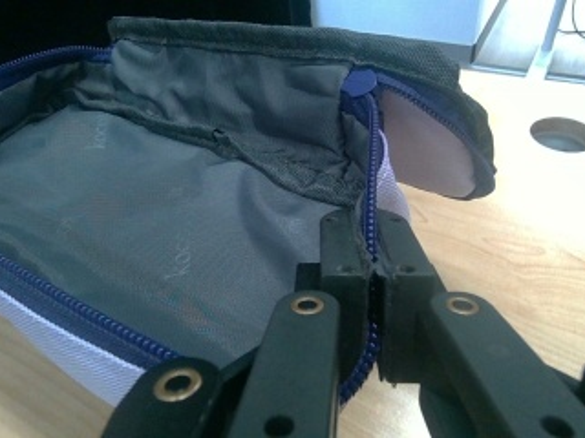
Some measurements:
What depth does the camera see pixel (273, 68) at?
Estimated at 7.0 inches.
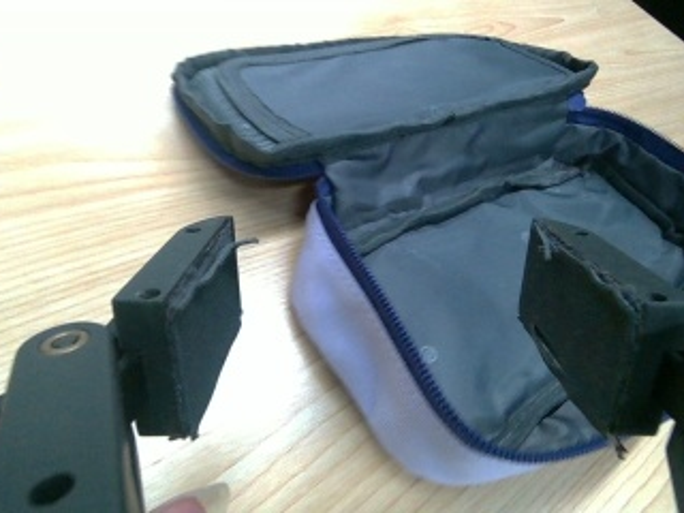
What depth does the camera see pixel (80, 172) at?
Estimated at 7.3 inches.
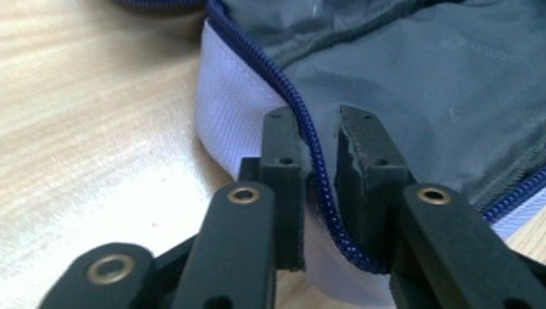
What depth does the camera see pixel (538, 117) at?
Estimated at 6.3 inches.
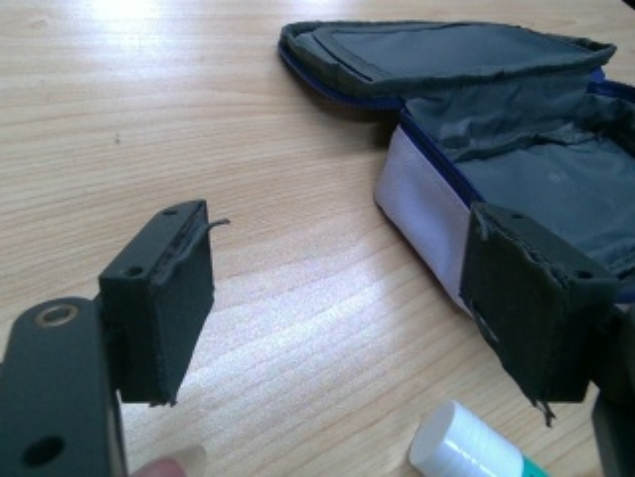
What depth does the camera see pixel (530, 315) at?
Estimated at 3.2 inches.
